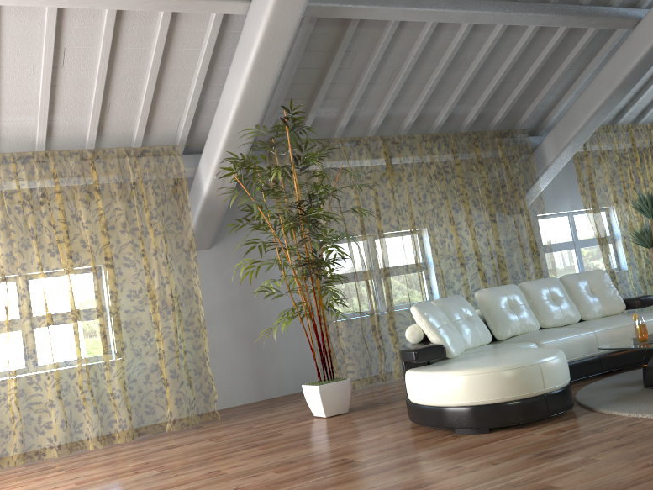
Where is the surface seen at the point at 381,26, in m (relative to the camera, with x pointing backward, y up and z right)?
(-6.78, 2.00, 0.51)

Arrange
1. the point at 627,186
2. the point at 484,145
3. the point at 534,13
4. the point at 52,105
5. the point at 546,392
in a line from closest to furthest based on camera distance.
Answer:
1. the point at 546,392
2. the point at 52,105
3. the point at 534,13
4. the point at 484,145
5. the point at 627,186

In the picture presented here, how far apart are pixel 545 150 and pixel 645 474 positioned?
6473mm

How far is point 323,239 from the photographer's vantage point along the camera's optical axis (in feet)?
19.0

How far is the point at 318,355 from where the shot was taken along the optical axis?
1159 centimetres

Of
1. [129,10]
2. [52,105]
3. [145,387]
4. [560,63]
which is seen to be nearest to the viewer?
[129,10]

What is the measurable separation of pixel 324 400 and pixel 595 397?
2034mm

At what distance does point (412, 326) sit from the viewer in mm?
5167

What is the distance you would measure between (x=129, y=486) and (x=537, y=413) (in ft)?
7.99

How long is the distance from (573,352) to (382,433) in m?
1.69

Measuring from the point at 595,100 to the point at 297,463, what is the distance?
581cm

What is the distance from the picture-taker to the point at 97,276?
40.8ft

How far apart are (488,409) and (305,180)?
872 centimetres

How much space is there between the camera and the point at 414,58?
23.7ft

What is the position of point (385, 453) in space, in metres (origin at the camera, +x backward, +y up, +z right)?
(-4.25, -1.17, 0.33)

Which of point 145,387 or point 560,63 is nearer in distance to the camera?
point 560,63

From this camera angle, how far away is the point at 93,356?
40.7 feet

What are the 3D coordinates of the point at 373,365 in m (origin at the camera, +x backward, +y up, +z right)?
(-11.77, -1.88, 0.73)

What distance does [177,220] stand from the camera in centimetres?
1279

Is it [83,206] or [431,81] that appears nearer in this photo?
[431,81]

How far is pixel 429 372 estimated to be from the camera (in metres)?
4.61

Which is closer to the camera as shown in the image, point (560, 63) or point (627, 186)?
point (560, 63)

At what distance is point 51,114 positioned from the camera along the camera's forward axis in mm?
6238
